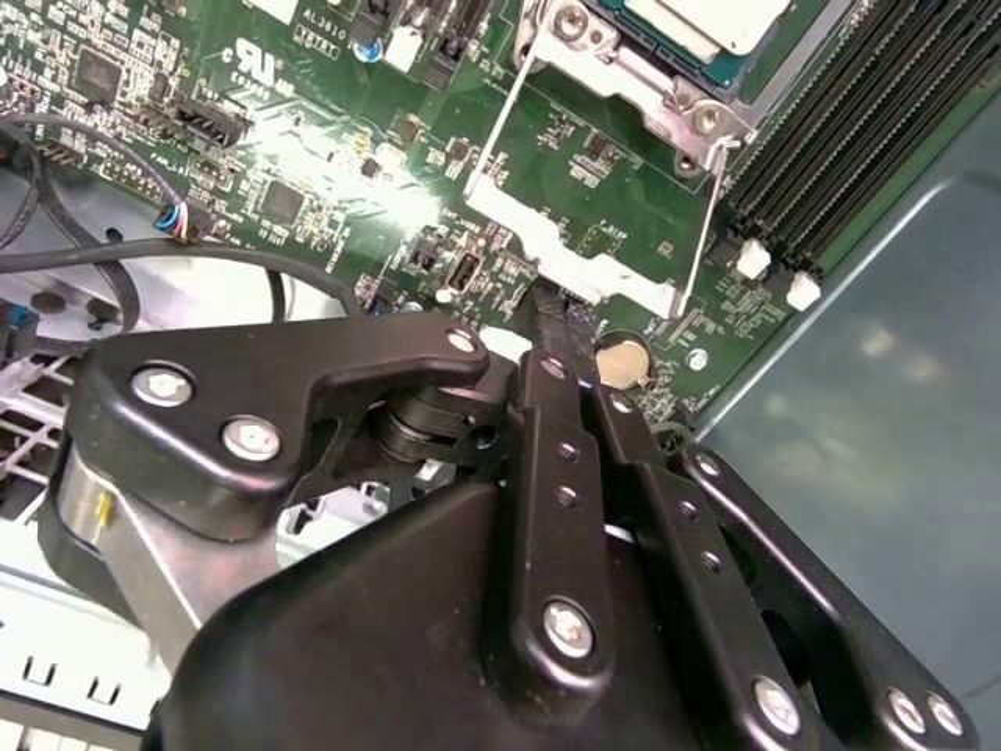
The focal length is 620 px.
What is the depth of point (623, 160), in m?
0.185
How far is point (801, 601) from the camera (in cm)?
9.8
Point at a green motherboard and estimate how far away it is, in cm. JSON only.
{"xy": [338, 163], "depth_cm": 18.6}
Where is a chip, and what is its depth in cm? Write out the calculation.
Location: (283, 202)
Endpoints: (265, 196), (300, 213)
Span in the image = √((300 - 265)² + (213 - 196)²) = 39 px
Real span ≈ 1.2 cm
Depth = focal length × real span / span in the image = 620 × 1.2 / 39 = 19.1 cm
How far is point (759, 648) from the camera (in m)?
0.072
